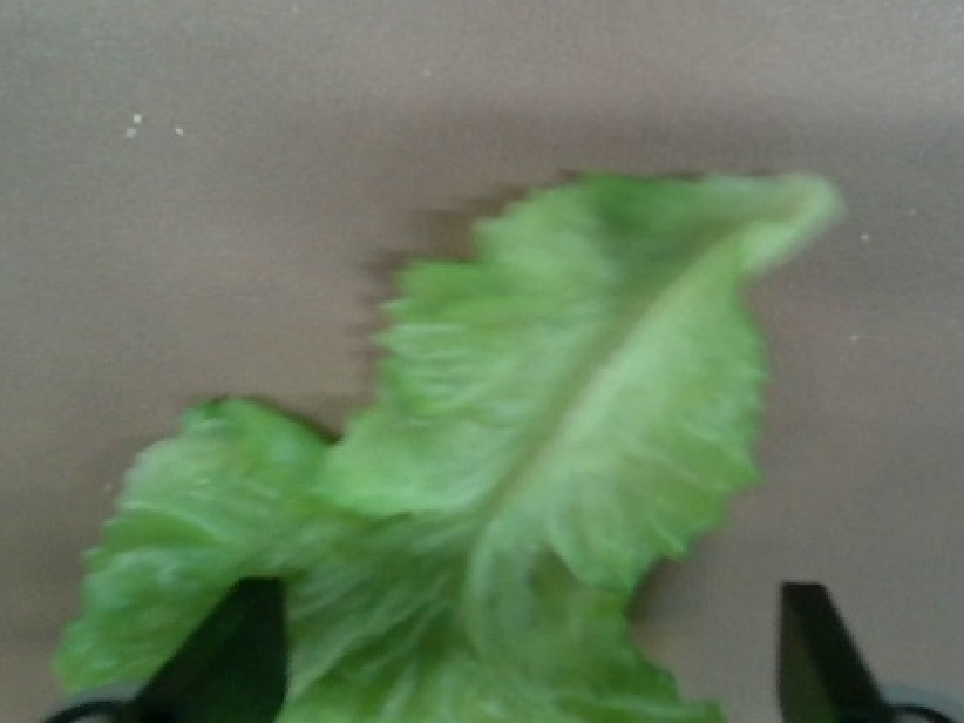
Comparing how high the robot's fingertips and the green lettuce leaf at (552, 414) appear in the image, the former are lower.
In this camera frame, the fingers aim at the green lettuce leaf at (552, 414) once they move up.
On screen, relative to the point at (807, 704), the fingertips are higher.
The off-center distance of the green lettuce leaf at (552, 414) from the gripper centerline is 0.1 in to the right.
